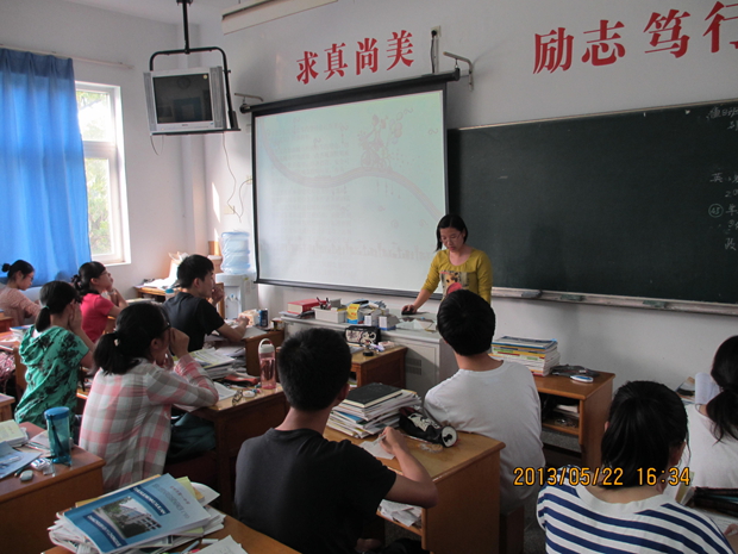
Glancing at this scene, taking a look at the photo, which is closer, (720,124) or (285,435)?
(285,435)

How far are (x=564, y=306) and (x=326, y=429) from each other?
231 cm

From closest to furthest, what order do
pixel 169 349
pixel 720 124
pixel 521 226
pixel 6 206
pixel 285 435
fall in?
pixel 285 435 < pixel 169 349 < pixel 720 124 < pixel 521 226 < pixel 6 206

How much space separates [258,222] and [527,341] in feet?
10.8

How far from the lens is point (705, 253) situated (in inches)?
126

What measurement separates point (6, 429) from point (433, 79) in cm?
334

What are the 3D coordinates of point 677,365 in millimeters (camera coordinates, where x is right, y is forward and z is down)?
(1867, 3369, 532)

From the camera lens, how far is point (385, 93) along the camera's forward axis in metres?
4.40

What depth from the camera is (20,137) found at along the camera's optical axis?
4988mm

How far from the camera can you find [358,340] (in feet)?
12.5

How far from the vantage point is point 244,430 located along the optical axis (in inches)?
105

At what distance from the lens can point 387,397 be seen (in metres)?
2.04

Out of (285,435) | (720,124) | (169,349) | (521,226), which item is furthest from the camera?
(521,226)

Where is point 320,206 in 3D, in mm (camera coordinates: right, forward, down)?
(-435, 5027, -633)

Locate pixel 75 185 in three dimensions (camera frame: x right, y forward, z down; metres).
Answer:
(-2.82, 5.36, -0.88)

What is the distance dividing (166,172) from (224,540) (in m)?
5.35

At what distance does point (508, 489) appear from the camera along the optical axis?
2.04m

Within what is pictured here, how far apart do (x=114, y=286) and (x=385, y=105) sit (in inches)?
134

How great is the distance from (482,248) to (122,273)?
3.83 metres

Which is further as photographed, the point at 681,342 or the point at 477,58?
the point at 477,58

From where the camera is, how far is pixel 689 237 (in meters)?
3.23

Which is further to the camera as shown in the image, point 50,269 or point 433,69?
point 50,269

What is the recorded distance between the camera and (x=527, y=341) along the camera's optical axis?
3143 millimetres
